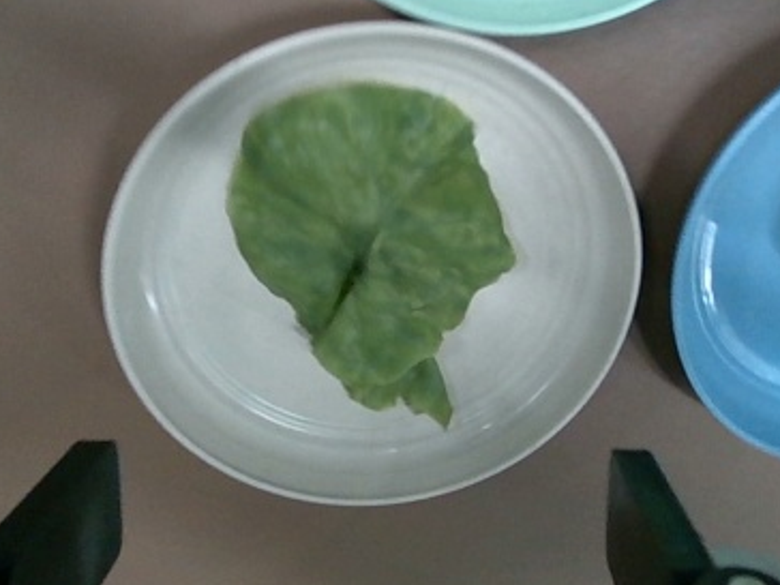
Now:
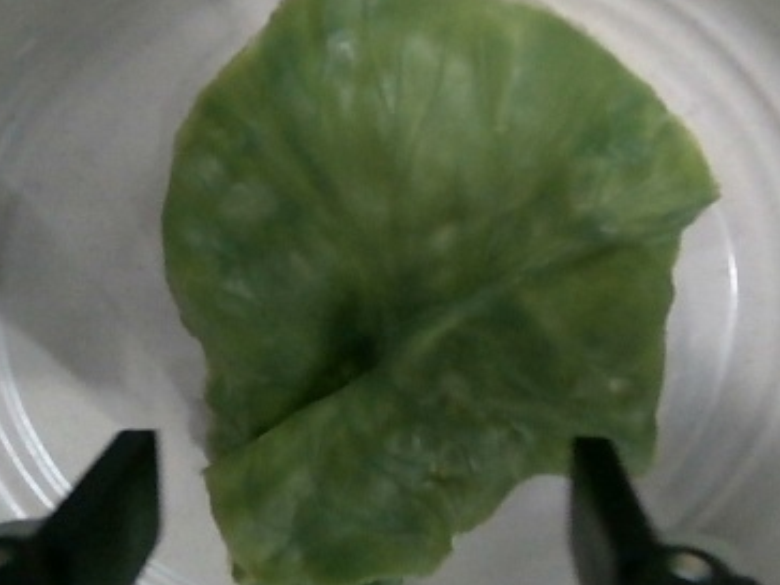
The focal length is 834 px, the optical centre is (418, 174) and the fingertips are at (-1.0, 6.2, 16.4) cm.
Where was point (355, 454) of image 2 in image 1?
[369, 310]
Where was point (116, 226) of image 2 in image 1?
[222, 262]
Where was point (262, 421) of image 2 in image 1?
[326, 318]
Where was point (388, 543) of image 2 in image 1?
[407, 346]
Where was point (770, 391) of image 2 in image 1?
[563, 193]
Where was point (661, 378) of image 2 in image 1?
[499, 214]
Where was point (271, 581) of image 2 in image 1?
[365, 388]
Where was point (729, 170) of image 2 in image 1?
[478, 105]
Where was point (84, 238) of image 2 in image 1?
[212, 274]
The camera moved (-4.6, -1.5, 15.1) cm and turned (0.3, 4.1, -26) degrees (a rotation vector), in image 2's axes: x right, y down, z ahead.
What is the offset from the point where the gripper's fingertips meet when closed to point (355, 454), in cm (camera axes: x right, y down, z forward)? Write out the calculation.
Match in image 1: (369, 310)
Lens distortion: small
Without the rotation = (369, 310) rotated by (-0.3, -4.1, 26) degrees = (254, 267)
Shift in y = 267 - 454 = -187 px
Pixels from centre = 267 - 174 = 93 px
Depth = (focal length · move down - pixels from centre · move ahead) / shift = (834 · (-1.5) - 93 · 15.1) / (-187) = (-1251 - 1404.3) / (-187) = -2655.3 / (-187) = 14.2 cm
Right of the camera = (x - centre x) · depth / focal length = (355 - 418) · 14.2 / 834 = -1.1 cm
Down from the camera = (y - centre y) · depth / focal length = (454 - 174) · 14.2 / 834 = 4.8 cm
From the fingertips = (right, down, depth) - fingertips = (-1.1, 4.8, 14.2) - (-1.0, 6.2, 16.4) = (-0.1, -1.4, -2.2) cm
Between the fingers? maybe
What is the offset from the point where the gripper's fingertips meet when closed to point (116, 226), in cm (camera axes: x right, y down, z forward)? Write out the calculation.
Match in image 1: (222, 262)
Lens distortion: small
Without the rotation = (222, 262) rotated by (-0.3, -4.1, 26) degrees = (139, 158)
Shift in y = 158 - 226 = -68 px
Pixels from centre = 158 - 174 = -16 px
Depth = (focal length · move down - pixels from centre · move ahead) / shift = (834 · (-1.5) - (-16) · 15.1) / (-68) = (-1251 - (-241.6)) / (-68) = -1009.4 / (-68) = 14.8 cm
Right of the camera = (x - centre x) · depth / focal length = (116 - 418) · 14.8 / 834 = -5.4 cm
Down from the camera = (y - centre y) · depth / focal length = (226 - 174) · 14.8 / 834 = 0.9 cm
From the fingertips = (right, down, depth) - fingertips = (-5.4, 0.9, 14.8) - (-1.0, 6.2, 16.4) = (-4.4, -5.3, -1.6) cm
Between the fingers? no
